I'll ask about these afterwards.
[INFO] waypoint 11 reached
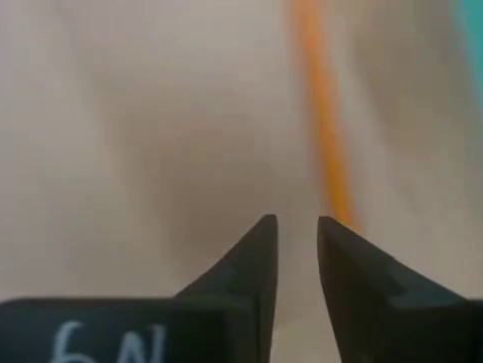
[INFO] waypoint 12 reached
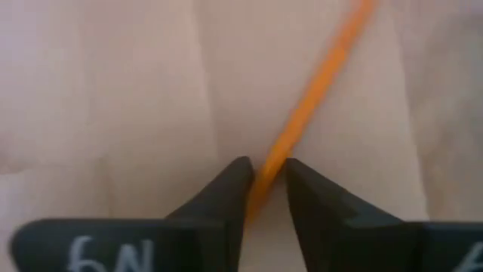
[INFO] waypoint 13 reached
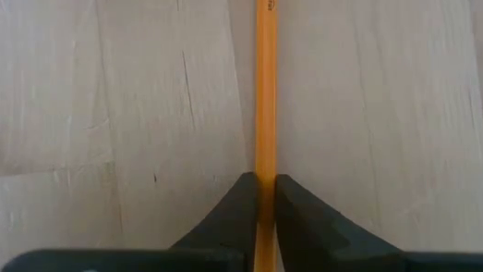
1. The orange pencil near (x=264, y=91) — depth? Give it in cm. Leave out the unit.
9.2
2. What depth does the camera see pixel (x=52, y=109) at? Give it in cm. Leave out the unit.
8.8
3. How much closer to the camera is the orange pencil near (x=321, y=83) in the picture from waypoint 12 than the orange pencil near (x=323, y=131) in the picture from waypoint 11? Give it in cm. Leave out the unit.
3.3
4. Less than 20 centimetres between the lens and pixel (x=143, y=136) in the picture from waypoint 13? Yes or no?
yes
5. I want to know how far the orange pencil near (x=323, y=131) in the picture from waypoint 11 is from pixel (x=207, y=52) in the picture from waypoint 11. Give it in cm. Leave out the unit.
5.3
